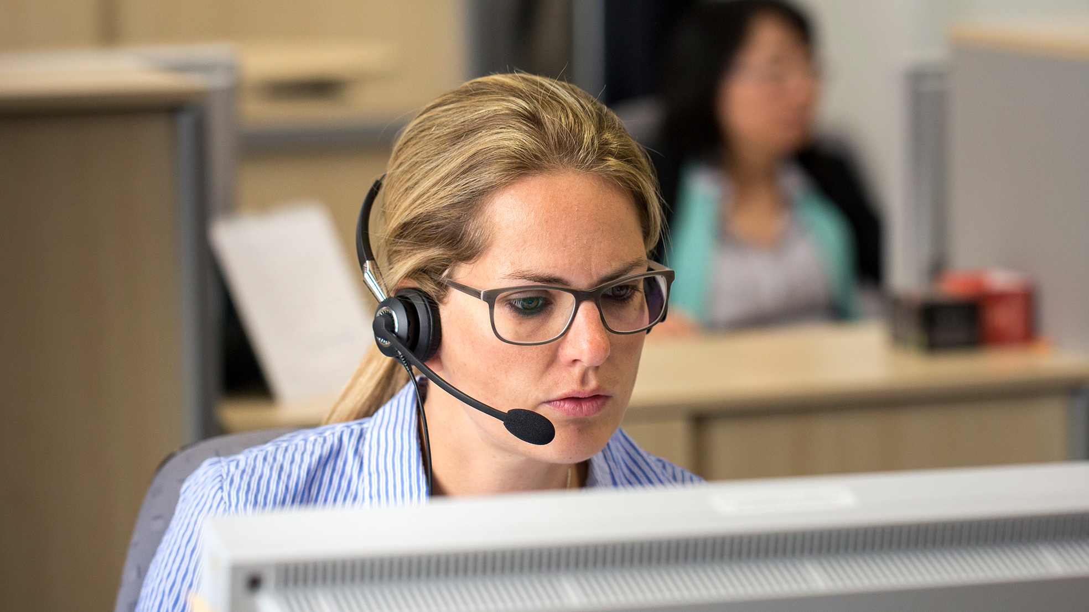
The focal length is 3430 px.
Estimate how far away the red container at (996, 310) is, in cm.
348.8
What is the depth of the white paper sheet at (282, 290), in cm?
307.4
